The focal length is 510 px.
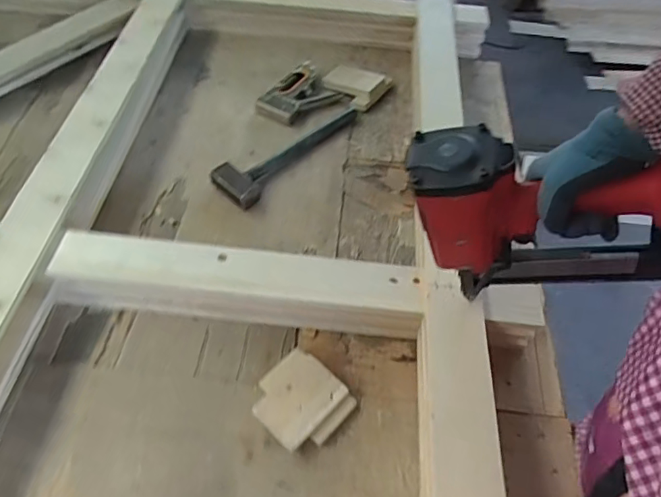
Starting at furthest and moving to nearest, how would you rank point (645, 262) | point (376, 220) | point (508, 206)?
point (376, 220)
point (645, 262)
point (508, 206)

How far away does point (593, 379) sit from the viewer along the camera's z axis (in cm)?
144.0

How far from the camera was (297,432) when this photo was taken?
0.587m

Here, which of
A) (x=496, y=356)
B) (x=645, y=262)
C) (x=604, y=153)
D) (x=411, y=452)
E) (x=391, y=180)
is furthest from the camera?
(x=391, y=180)

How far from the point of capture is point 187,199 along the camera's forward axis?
0.823 metres

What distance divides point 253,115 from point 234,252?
35.1 centimetres

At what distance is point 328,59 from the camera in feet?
3.691

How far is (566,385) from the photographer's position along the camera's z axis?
1.468 metres

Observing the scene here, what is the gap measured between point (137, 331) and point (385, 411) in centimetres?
33.9

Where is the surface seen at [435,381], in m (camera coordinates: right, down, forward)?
(0.118, 0.149, 0.571)

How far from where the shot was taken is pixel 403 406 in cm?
64.0

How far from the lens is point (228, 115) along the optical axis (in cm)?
94.4

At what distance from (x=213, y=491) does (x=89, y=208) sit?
0.424 metres

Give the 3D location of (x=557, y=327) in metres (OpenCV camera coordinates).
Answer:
(0.626, 0.217, 1.403)

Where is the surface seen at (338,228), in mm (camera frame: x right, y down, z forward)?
(13, -32, 807)

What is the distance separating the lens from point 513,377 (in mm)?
666

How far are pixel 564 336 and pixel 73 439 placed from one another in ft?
4.119

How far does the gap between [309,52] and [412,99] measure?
0.938ft

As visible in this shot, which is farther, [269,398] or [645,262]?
[269,398]

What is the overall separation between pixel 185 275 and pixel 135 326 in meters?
0.111

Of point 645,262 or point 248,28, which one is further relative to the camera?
point 248,28

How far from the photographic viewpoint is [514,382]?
66.2cm

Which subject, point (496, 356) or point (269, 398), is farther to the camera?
point (496, 356)
